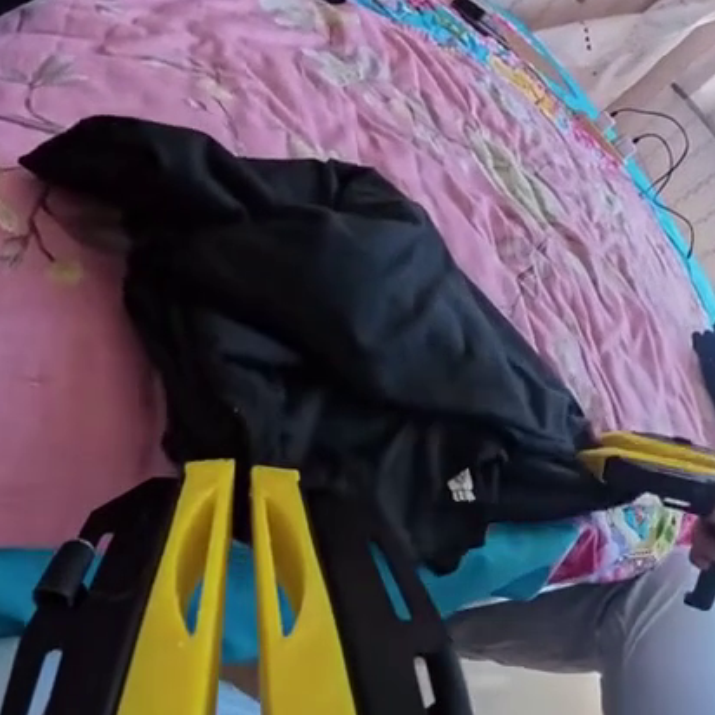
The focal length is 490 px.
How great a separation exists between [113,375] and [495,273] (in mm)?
404

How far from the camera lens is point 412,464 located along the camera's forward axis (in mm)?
276

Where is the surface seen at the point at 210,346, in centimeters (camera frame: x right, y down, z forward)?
(-7.0, -0.7, 23.2)

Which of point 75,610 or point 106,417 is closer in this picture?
point 75,610

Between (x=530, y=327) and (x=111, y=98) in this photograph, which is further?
(x=530, y=327)

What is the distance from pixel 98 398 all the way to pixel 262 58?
43.8 centimetres

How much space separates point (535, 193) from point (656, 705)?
69.2 centimetres

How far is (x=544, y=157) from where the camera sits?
2.843 ft

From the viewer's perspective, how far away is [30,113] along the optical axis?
27.4 cm

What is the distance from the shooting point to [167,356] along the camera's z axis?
238 mm

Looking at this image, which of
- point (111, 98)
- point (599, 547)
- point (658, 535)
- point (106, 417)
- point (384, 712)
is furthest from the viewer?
point (658, 535)

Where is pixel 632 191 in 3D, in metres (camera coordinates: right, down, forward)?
(0.793, -0.494, 1.292)

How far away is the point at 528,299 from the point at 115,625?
53.6 centimetres

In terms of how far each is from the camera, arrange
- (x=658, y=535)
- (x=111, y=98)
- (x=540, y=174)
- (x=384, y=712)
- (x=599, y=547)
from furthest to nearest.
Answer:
(x=540, y=174) → (x=658, y=535) → (x=599, y=547) → (x=111, y=98) → (x=384, y=712)

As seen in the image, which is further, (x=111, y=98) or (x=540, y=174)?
(x=540, y=174)

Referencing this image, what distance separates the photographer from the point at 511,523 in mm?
342

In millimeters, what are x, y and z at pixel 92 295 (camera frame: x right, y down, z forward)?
(-142, -39, 244)

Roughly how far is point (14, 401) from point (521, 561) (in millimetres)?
357

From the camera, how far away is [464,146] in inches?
26.45

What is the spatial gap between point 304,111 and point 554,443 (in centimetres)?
37.7

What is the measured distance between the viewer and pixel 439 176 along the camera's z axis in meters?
0.566

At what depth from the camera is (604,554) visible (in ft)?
1.473

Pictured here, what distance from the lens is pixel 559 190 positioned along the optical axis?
2.678ft
